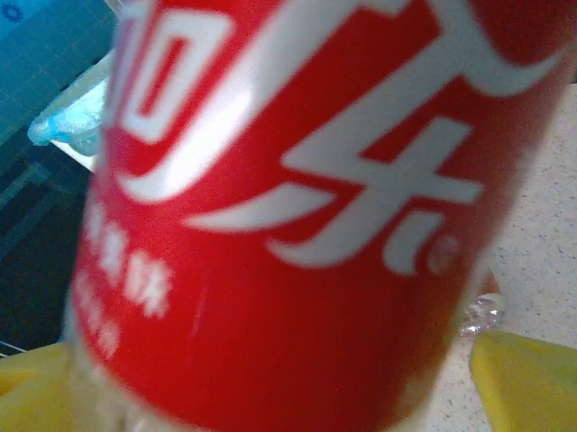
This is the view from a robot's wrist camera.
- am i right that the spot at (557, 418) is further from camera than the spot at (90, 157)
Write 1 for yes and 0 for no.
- 0
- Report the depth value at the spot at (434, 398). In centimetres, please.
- Approx. 29.6 centimetres.
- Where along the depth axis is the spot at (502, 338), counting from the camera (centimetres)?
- Approx. 8.3 centimetres.
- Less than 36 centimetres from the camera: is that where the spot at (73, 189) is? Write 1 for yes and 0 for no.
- 0
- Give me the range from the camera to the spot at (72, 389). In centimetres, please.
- Approx. 7.3 centimetres.
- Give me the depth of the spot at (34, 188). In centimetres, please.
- Approx. 64.7 centimetres.
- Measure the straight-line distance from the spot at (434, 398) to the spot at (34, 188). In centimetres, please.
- Approx. 72.2 centimetres.
